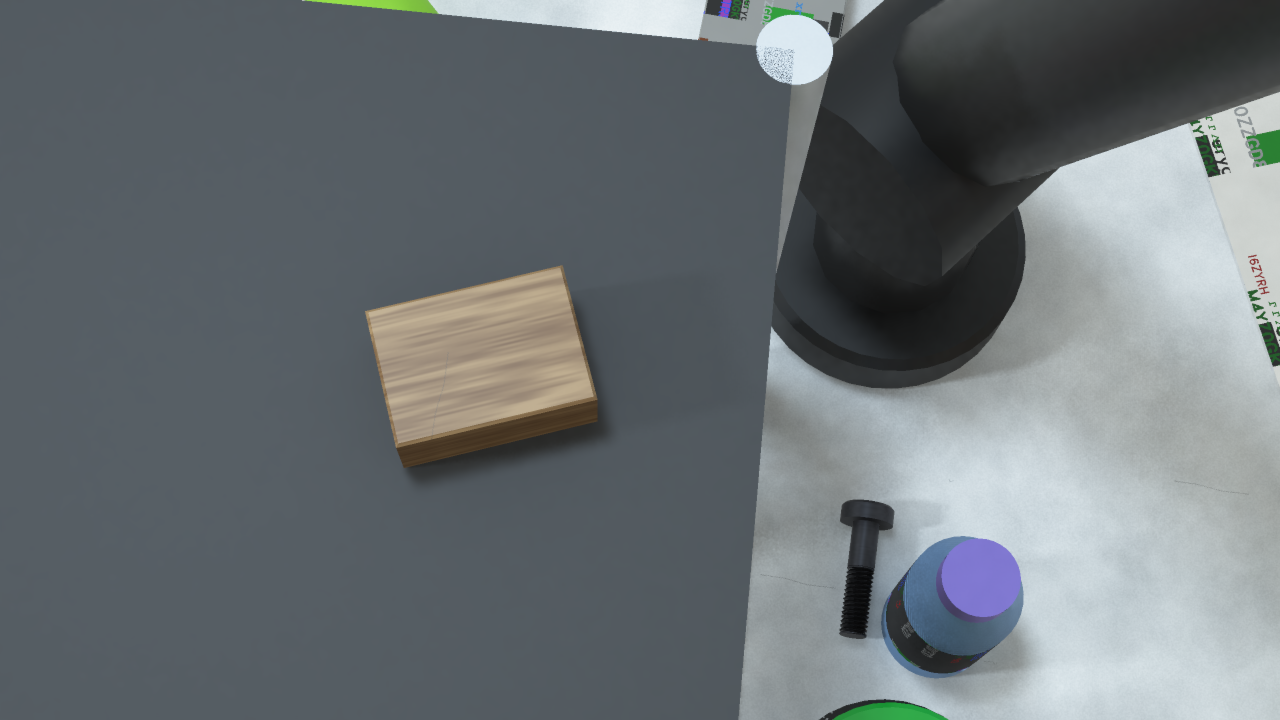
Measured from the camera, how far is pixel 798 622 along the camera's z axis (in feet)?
2.755

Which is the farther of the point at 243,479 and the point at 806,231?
the point at 806,231

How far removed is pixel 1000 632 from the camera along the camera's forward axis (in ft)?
2.492

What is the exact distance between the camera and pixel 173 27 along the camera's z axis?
0.554 meters

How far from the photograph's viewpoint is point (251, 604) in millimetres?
506

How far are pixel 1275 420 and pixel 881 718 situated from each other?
26.8cm

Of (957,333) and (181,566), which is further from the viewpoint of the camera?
(957,333)

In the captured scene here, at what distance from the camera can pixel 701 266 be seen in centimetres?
53.6

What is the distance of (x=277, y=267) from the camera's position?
53.3 centimetres

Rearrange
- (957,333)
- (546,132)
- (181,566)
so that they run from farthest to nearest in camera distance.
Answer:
1. (957,333)
2. (546,132)
3. (181,566)

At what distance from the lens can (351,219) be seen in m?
0.538

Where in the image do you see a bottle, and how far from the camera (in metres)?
(952, 606), 0.739 metres

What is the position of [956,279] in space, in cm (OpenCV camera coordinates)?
(13.4, -3.4, 83.0)

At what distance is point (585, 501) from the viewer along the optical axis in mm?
516

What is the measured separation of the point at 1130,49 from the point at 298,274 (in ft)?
0.765

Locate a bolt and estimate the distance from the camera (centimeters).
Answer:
(861, 560), 83.1 centimeters

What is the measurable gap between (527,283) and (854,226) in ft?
0.837

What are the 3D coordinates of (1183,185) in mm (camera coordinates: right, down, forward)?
(251, -80, 904)

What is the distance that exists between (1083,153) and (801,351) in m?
0.261
